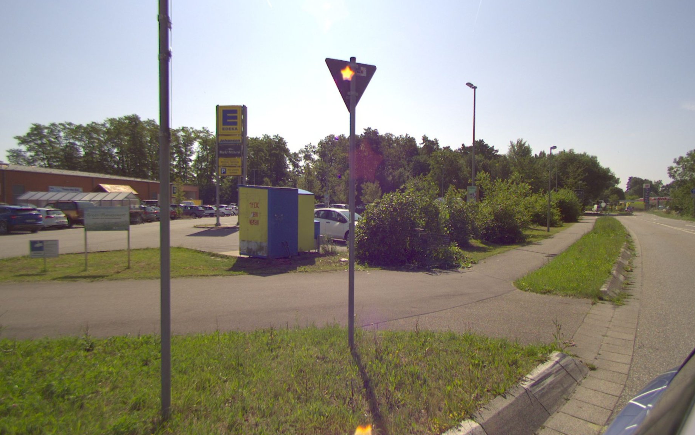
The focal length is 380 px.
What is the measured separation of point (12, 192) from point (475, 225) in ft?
172

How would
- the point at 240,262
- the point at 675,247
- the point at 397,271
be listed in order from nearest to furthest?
1. the point at 397,271
2. the point at 240,262
3. the point at 675,247

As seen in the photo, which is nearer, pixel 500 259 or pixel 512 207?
pixel 500 259

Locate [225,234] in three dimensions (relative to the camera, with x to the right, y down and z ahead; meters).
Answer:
(-6.44, 0.85, 19.71)

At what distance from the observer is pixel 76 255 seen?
11.2 metres

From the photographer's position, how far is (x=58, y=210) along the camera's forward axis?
2543 centimetres

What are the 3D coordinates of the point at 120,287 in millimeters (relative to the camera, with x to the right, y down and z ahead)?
(-4449, 1327, 7282)

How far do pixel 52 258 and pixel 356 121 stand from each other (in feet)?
36.0

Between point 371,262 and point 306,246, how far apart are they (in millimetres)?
2352

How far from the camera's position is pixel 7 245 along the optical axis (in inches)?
576

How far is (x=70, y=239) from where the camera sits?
56.5 ft

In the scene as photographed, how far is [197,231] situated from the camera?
71.1ft

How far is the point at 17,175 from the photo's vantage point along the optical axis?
144ft

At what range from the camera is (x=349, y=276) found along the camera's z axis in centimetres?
905

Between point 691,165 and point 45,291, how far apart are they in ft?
248

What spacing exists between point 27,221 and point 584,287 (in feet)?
89.2

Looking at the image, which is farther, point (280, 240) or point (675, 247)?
point (675, 247)

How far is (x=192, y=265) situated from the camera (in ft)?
33.6

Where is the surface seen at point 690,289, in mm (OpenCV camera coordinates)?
(6572, 1328, 7342)

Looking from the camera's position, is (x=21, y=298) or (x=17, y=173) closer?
(x=21, y=298)

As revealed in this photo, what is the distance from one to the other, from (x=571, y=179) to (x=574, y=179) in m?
0.89

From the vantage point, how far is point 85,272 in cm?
897

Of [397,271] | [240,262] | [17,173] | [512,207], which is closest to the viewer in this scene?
[397,271]
